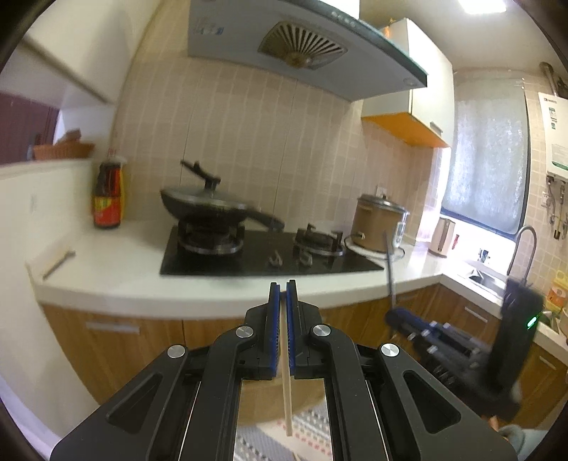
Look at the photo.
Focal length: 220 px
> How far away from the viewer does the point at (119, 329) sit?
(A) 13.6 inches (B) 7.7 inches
A
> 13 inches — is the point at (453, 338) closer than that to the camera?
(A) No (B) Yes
B
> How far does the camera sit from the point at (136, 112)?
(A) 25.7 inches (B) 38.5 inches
A
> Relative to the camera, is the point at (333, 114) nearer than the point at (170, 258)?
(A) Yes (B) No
B
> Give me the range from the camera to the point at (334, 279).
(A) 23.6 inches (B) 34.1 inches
A
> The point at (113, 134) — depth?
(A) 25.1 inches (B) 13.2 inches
A
